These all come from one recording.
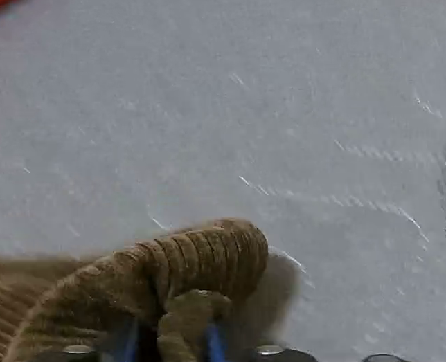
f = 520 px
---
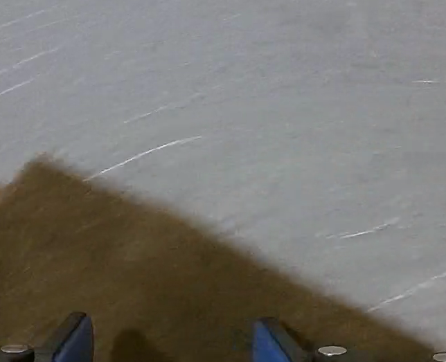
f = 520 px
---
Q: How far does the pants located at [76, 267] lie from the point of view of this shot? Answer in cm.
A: 19.7 centimetres
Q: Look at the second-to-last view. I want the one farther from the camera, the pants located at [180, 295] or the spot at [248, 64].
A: The spot at [248, 64]
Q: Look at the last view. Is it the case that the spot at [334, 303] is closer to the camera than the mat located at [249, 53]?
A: Yes
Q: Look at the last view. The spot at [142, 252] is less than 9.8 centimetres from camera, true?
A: No
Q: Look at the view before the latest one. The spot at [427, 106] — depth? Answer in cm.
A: 25.3 centimetres
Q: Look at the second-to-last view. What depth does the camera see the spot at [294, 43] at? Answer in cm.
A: 32.8 centimetres
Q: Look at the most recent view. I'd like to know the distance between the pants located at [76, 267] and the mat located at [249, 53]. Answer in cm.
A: 15.7 centimetres
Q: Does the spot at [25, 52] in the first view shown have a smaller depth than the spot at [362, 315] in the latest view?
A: No
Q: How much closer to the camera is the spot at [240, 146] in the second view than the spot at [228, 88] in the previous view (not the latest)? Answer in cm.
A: 8.0 centimetres
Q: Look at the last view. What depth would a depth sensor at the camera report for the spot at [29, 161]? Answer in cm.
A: 27.6 centimetres
